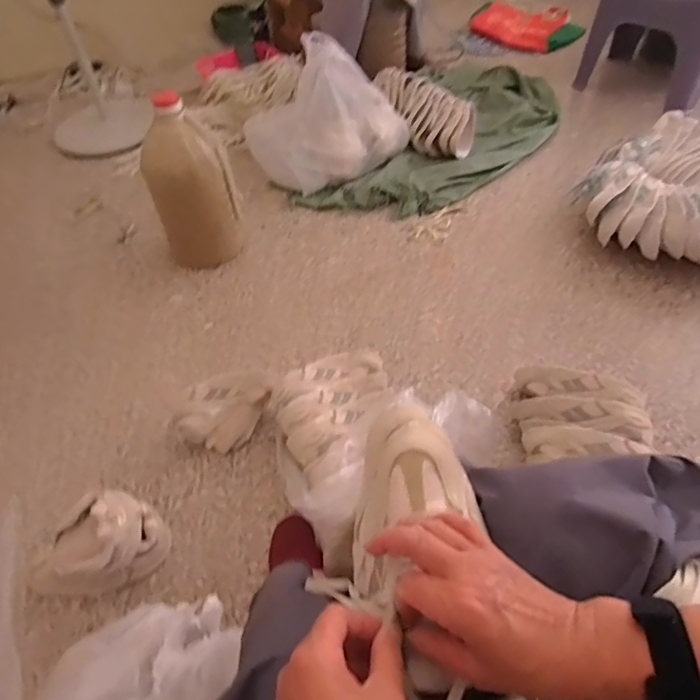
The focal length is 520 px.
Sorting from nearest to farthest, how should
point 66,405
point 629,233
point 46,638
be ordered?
point 46,638 → point 66,405 → point 629,233

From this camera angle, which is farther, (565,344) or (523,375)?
(565,344)

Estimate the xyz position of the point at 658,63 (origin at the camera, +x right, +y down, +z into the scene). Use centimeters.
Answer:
(107.0, -99.1, 181.6)

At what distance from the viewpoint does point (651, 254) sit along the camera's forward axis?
1200 mm

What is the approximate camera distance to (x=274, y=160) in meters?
1.555

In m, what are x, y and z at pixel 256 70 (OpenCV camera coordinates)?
(-0.302, -0.907, 1.704)

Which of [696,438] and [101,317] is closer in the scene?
[696,438]

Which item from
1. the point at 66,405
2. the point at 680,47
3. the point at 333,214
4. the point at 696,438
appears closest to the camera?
the point at 696,438

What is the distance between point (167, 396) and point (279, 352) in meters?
0.249

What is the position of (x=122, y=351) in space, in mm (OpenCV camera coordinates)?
(-507, 4, 1169)

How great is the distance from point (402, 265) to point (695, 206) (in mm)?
655

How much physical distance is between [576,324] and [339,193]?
0.721m

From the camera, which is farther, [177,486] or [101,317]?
[101,317]

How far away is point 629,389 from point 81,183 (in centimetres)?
159.1

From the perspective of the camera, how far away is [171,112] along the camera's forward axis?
1.106 meters

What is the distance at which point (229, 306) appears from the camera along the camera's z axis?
1.239m

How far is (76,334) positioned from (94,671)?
2.691 feet

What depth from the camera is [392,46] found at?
1723 mm

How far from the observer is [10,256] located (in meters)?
1.376

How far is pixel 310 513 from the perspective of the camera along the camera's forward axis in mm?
775

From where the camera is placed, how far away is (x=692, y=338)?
109.1cm

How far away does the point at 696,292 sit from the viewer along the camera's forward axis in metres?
1.172

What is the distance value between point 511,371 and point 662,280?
1.504 feet
